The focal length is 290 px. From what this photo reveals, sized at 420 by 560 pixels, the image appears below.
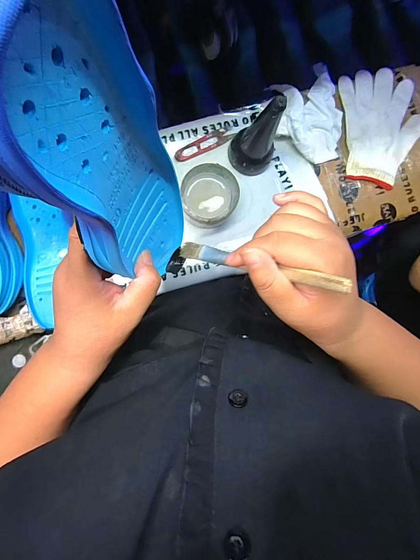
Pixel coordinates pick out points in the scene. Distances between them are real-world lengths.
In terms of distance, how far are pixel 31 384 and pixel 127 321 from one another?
9.6cm

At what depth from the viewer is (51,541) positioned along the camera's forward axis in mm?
147

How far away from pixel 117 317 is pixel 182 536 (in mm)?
137

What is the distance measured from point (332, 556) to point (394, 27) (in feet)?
2.595

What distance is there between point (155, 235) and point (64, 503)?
0.612ft

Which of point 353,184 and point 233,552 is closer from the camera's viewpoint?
point 233,552

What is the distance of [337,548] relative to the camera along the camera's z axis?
0.440ft

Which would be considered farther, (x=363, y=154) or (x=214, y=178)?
(x=363, y=154)

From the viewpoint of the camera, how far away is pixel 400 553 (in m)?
0.130

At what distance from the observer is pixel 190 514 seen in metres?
0.155

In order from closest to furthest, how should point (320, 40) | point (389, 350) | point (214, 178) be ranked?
point (389, 350) → point (214, 178) → point (320, 40)

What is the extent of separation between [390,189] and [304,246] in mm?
398

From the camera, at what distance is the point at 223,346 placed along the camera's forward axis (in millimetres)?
225

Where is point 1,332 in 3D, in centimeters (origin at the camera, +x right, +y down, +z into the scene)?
(-30.7, 7.6, 42.7)

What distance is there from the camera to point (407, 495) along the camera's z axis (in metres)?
0.143

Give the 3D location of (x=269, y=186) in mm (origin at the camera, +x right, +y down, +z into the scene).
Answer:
(95, -152, 467)

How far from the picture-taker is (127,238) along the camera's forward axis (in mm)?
217

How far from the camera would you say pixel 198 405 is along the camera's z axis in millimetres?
191

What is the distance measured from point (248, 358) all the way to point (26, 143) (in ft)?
0.599

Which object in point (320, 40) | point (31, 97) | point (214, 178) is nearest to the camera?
point (31, 97)

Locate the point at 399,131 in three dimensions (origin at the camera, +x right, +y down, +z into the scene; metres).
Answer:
(0.323, -0.253, 0.493)

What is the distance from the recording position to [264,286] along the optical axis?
0.204 m

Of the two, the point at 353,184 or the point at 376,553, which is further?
the point at 353,184
